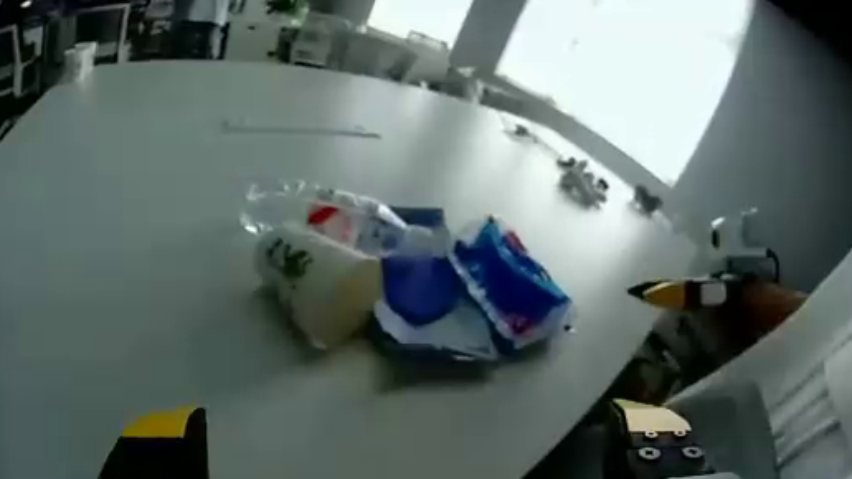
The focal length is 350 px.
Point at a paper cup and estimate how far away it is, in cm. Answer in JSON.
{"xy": [326, 283], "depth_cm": 22.6}
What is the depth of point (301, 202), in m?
0.300
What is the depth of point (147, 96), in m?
0.501
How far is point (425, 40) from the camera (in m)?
2.150
